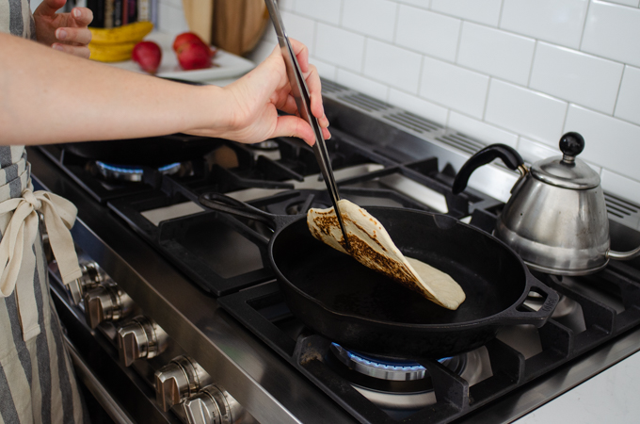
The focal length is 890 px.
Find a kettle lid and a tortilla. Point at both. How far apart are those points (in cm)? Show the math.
Kettle lid: pixel (567, 167), depth ≈ 108.6 cm
Tortilla: pixel (382, 253), depth ≈ 101.0 cm
Gap in the image plane ≈ 25.1 cm
Depth gap = 108.6 - 101.0 = 7.6 cm
Straight-line distance = √(gap in the image plane² + depth gap²) = √(25.1² + 7.6²) = 26.2 cm
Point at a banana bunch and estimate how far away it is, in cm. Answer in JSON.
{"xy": [117, 41], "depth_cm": 166.3}
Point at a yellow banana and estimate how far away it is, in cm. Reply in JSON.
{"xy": [121, 33], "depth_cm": 166.5}
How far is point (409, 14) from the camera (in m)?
1.441
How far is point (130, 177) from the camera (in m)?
1.321
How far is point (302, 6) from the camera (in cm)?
162.9
